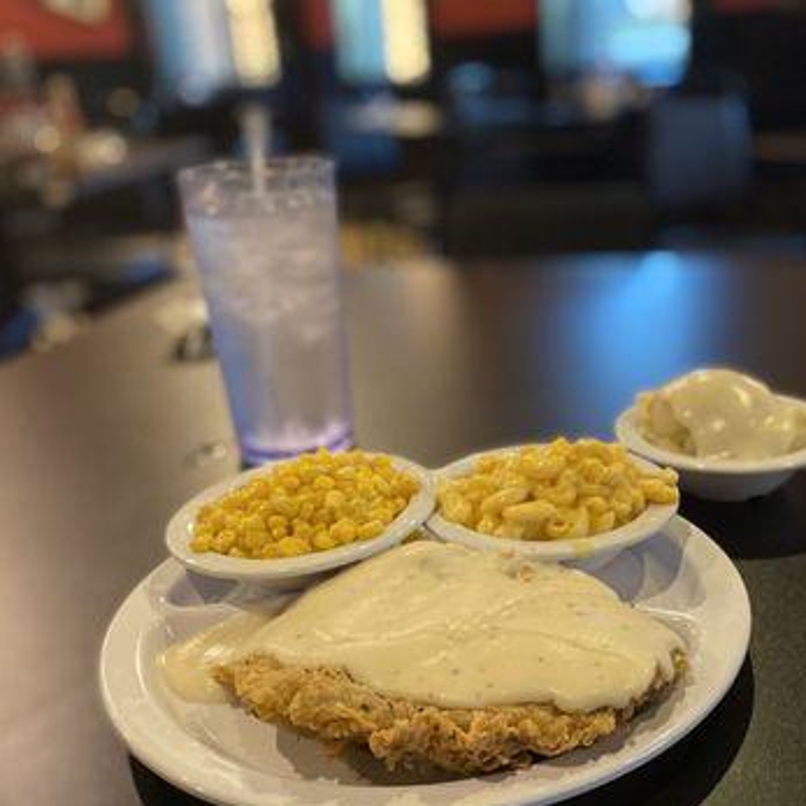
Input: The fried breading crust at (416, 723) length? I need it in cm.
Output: Around 16.6 centimeters, longest side.
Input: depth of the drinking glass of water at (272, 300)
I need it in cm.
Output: About 85.6 centimeters.
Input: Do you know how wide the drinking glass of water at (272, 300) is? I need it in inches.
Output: About 3.0 inches across.
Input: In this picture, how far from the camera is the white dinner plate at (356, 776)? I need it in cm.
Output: The camera is 57.8 centimeters from the white dinner plate at (356, 776).
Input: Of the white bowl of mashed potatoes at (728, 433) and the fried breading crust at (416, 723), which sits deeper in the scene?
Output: I think the white bowl of mashed potatoes.
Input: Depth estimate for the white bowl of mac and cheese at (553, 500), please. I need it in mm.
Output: That's 670 millimeters.
